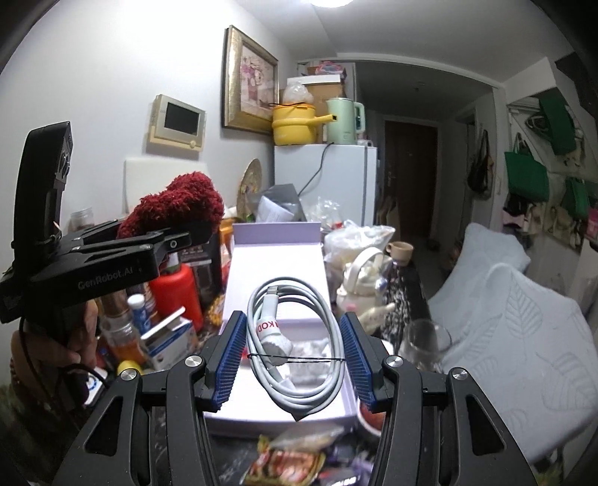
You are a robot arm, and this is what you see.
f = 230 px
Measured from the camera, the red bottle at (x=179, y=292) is 42.4 centimetres away.
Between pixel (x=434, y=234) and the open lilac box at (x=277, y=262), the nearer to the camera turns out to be the open lilac box at (x=277, y=262).
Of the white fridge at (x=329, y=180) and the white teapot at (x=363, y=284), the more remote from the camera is the white fridge.
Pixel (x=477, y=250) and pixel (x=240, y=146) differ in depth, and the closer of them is pixel (x=477, y=250).
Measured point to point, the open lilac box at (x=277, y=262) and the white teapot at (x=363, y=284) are 22.0 centimetres apart.
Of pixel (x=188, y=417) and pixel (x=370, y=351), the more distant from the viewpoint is pixel (x=370, y=351).
